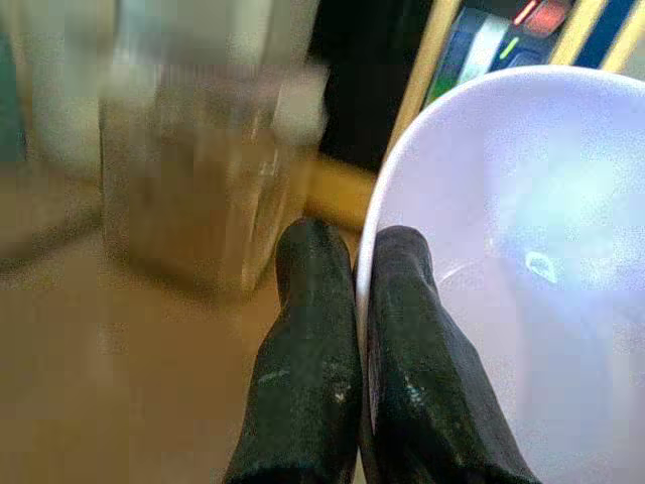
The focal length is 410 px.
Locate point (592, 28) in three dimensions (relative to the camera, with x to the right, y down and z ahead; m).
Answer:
(0.174, -0.140, 0.260)

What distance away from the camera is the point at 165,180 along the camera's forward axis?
0.765 feet

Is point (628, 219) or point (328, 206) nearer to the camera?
point (628, 219)

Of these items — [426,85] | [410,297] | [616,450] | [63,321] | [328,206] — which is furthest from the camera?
[328,206]

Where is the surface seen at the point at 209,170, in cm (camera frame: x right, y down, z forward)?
(-6.4, -4.1, 22.4)

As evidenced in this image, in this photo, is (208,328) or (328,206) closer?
(208,328)

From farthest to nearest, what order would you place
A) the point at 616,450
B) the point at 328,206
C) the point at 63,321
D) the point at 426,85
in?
the point at 328,206 → the point at 426,85 → the point at 63,321 → the point at 616,450

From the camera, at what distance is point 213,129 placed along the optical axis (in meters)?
0.216

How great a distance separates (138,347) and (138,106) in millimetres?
130

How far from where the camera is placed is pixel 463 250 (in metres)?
0.139

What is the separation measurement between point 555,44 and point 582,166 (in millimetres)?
190

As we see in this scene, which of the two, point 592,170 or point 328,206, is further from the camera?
point 328,206

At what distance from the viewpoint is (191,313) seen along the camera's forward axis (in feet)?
0.824

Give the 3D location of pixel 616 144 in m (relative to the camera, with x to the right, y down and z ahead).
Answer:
(0.090, -0.031, 0.124)

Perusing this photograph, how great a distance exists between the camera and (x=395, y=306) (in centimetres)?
6.6

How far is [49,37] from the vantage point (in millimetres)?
305

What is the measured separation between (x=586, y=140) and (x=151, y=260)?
0.245 meters

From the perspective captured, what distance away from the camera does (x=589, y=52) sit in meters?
0.267

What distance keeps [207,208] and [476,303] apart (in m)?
0.160

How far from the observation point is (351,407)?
56 millimetres

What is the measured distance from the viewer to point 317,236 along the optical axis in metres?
0.086

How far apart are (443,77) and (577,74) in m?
0.201

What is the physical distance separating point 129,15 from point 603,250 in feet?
0.758
